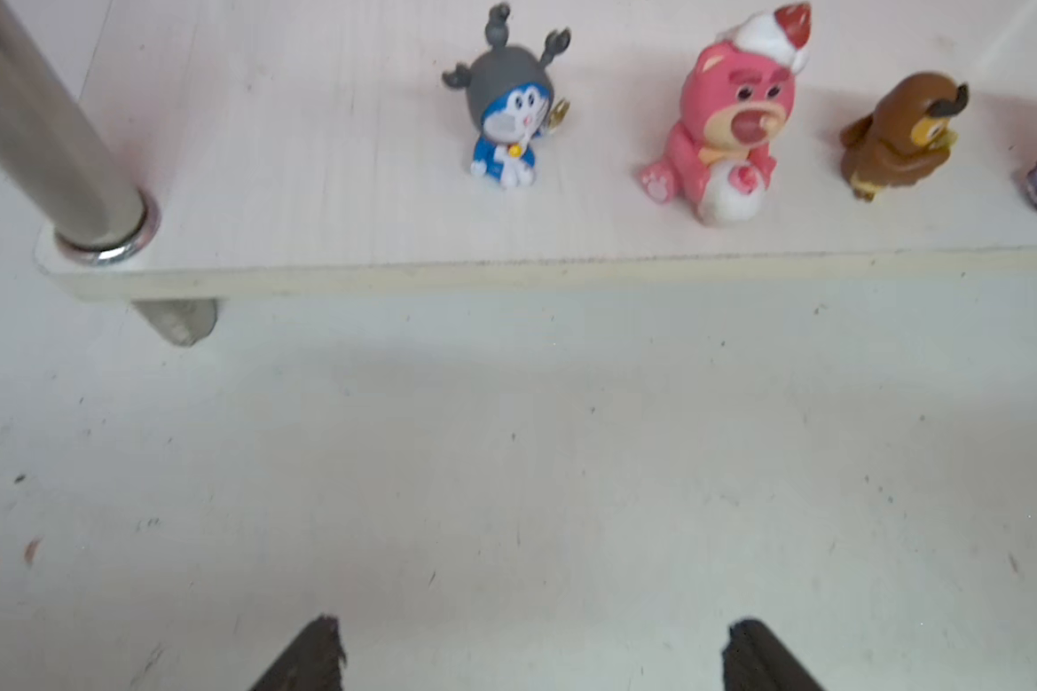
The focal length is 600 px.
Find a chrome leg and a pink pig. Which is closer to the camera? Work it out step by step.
Chrome leg: at (182, 319), depth ~ 23.4 cm
Pink pig: at (714, 168), depth ~ 20.4 cm
Comparison: 20.4 < 23.4
Closer to the camera: pink pig
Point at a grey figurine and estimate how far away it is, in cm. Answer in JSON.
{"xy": [506, 82], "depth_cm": 18.7}
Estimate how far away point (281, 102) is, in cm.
22.5
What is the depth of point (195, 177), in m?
0.206
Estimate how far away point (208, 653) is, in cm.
20.2
